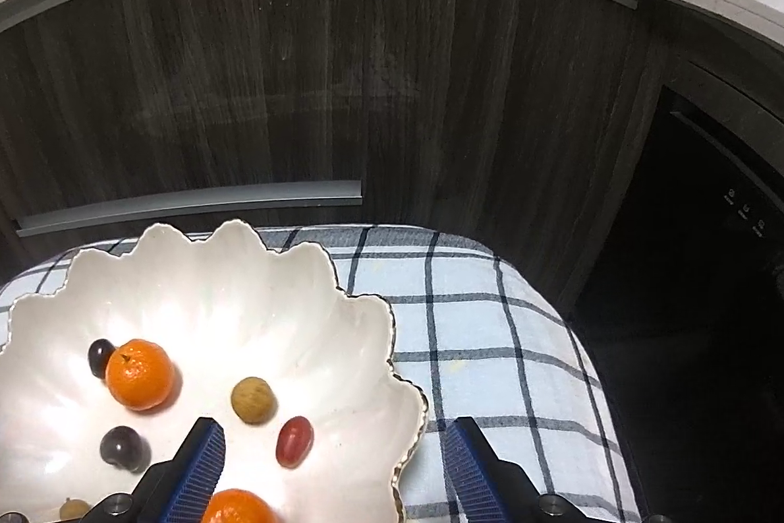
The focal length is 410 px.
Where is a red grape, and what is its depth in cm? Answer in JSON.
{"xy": [295, 440], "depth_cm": 22.0}
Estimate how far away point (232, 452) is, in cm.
23.0
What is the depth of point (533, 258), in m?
0.637
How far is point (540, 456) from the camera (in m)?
0.219
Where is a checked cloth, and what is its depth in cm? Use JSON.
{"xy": [495, 335], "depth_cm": 28.5}
